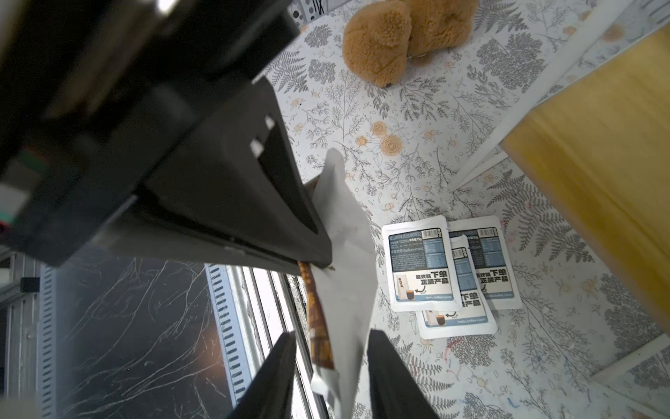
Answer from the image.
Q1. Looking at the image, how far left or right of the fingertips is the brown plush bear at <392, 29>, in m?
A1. right: 0.090 meters

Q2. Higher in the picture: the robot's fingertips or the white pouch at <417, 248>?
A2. the white pouch at <417, 248>

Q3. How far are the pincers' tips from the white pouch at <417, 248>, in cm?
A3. about 28.7 centimeters

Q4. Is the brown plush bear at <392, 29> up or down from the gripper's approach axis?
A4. up

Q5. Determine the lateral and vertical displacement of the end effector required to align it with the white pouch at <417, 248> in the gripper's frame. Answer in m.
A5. right: 0.126 meters and down: 0.117 meters

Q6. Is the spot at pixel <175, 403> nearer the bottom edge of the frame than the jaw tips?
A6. yes

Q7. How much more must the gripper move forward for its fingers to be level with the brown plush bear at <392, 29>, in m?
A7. about 0.379 meters

